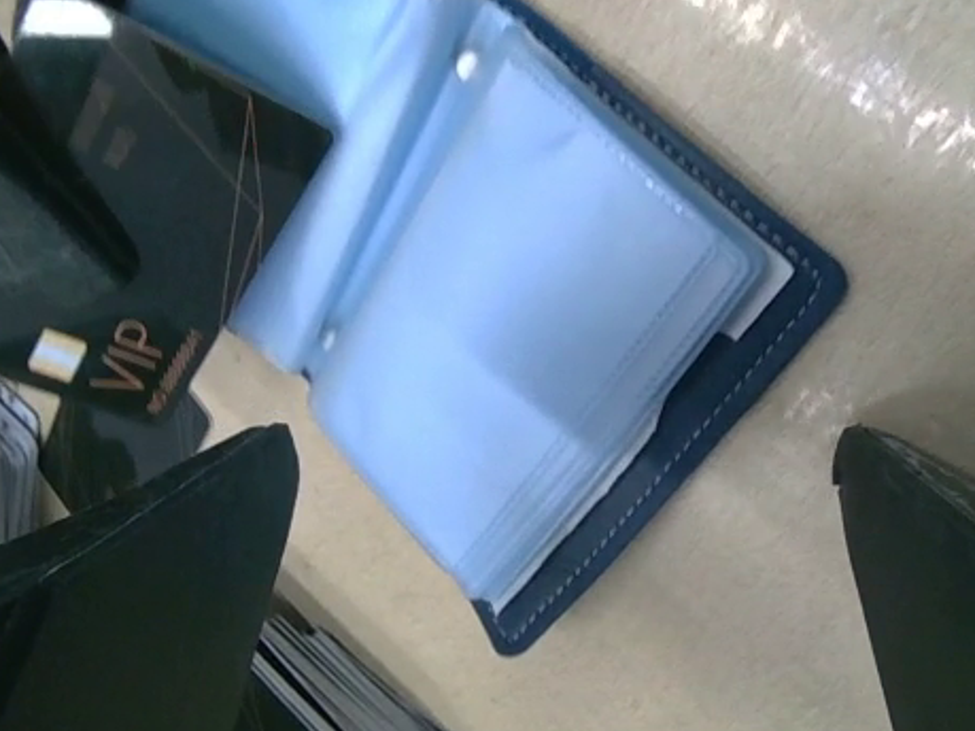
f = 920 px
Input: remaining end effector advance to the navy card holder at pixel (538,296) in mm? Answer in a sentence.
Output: That'd be 31mm.
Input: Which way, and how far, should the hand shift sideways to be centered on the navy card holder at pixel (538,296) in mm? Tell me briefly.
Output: About 5mm left.
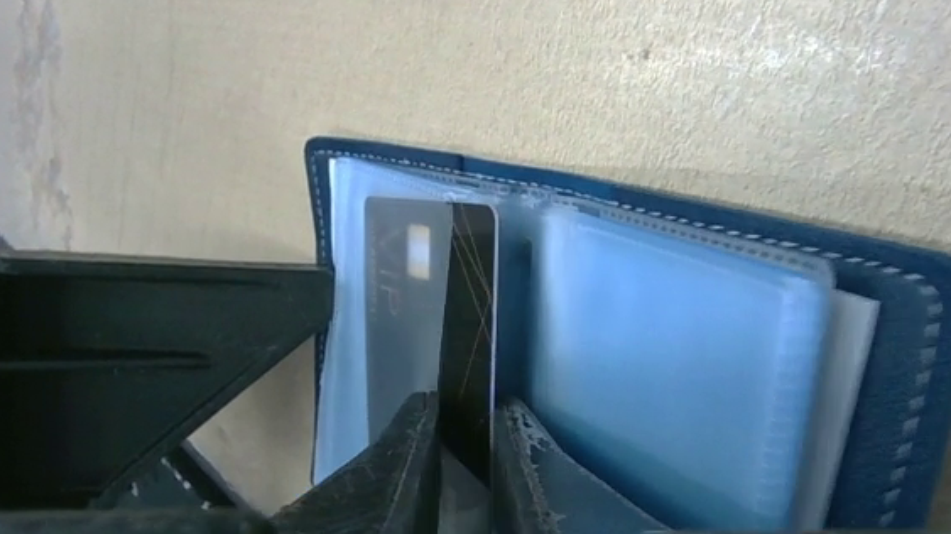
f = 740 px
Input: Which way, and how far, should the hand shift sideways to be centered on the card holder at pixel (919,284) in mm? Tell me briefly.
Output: About 58mm right.
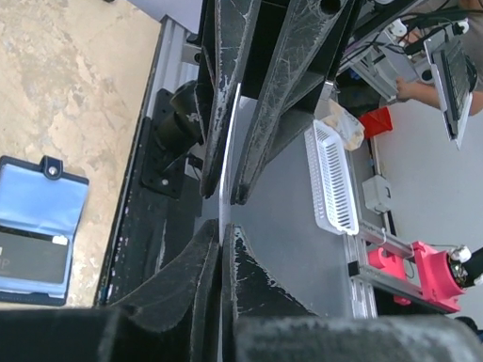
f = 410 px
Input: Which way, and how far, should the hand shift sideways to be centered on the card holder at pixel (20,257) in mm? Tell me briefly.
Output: About 235mm left.
